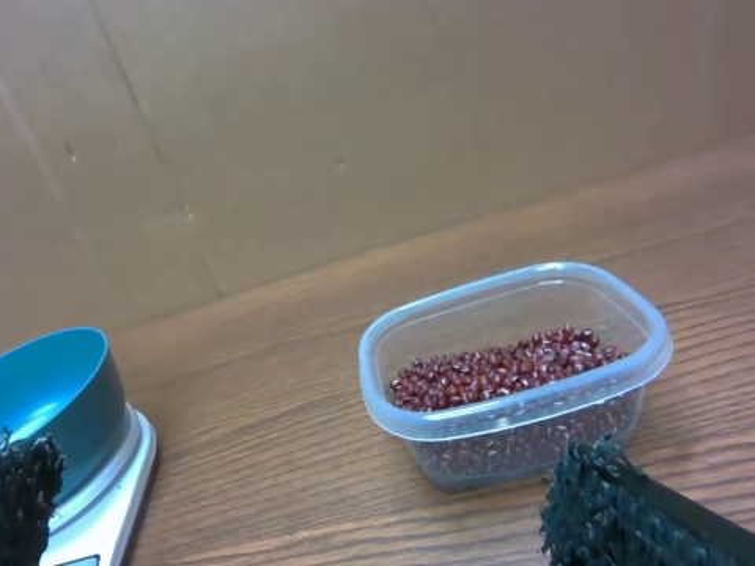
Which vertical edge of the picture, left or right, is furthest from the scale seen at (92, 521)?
right

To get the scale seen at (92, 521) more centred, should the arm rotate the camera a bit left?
yes

